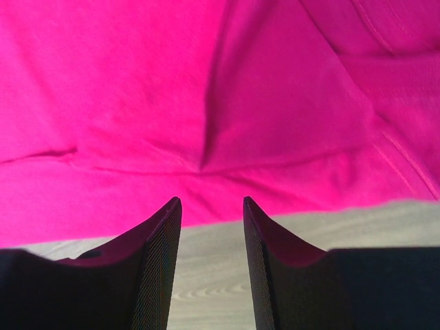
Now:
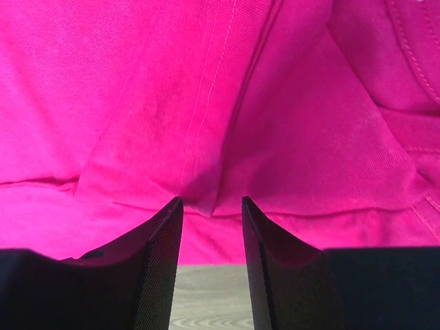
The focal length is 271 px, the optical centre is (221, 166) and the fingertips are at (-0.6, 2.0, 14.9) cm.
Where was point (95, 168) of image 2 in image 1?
[93, 131]
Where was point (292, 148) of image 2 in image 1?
[268, 101]
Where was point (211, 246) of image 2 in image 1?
[202, 205]
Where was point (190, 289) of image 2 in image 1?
[185, 257]
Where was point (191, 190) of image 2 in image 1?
[181, 149]
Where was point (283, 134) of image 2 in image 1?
[259, 88]
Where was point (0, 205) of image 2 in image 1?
[1, 185]
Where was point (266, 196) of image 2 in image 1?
[248, 150]
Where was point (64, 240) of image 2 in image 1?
[64, 216]
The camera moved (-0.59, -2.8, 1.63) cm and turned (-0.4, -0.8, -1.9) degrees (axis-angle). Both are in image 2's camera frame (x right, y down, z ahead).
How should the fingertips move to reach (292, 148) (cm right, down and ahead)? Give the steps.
Match in image 1: (268, 101)
Lens distortion: small
With the camera's turn undone = (268, 101) rotated by (0.4, 0.8, 1.9) degrees = (274, 100)
Disparity in y = 100 - 148 = -48 px
Pixels from centre = 100 - 166 = -66 px
Depth = (focal length * move down - pixels from centre * move ahead) / disparity = (271 * (-2.8) - (-66) * 1.63) / (-48) = (-758.8 - (-107.58)) / (-48) = -651.22 / (-48) = 13.6 cm
Right of the camera = (x - centre x) * depth / focal length = (292 - 221) * 13.6 / 271 = 3.6 cm
Down from the camera = (y - centre y) * depth / focal length = (148 - 166) * 13.6 / 271 = -0.9 cm
From the fingertips = (right, down, depth) - fingertips = (3.6, -0.9, 13.6) - (-0.6, 2.0, 14.9) = (4.2, -2.9, -1.3) cm
Between the fingers? no
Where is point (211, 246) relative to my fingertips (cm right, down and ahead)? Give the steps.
Match in image 1: (202, 205)
Lens distortion: small
With the camera's turn undone = (202, 205) rotated by (0.4, 0.8, 1.9) degrees = (205, 202)
Disparity in y = 202 - 246 = -44 px
Pixels from centre = 202 - 166 = 36 px
Depth = (focal length * move down - pixels from centre * move ahead) / disparity = (271 * (-2.8) - 36 * 1.63) / (-44) = (-758.8 - 58.68) / (-44) = -817.48 / (-44) = 18.6 cm
Right of the camera = (x - centre x) * depth / focal length = (211 - 221) * 18.6 / 271 = -0.7 cm
Down from the camera = (y - centre y) * depth / focal length = (246 - 166) * 18.6 / 271 = 5.5 cm
From the fingertips = (right, down, depth) - fingertips = (-0.7, 5.5, 18.6) - (-0.6, 2.0, 14.9) = (-0.1, 3.5, 3.7) cm
Between the fingers? no
